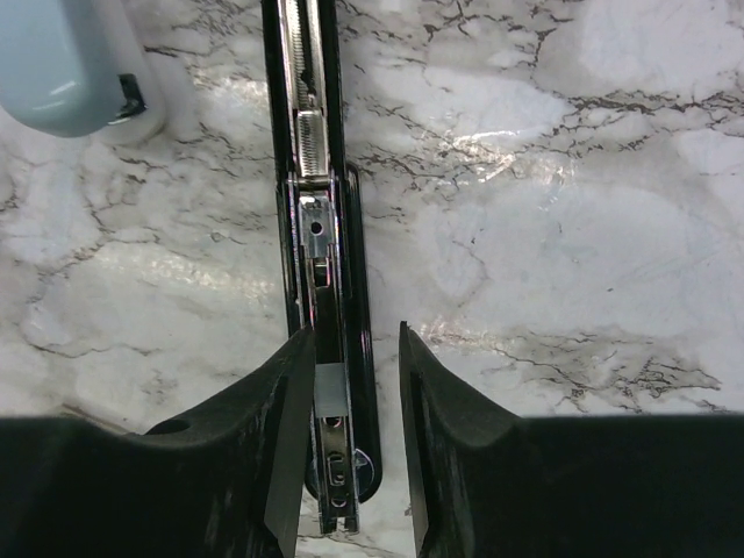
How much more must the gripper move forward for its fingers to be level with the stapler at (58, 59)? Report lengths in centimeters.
Roughly 4 centimeters.
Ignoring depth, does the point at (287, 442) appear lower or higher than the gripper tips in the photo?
The point at (287, 442) is lower in the photo.
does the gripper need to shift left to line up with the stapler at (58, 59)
Yes
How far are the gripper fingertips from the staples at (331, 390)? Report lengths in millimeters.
Close to 29 millimeters.
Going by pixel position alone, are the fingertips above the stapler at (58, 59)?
No.
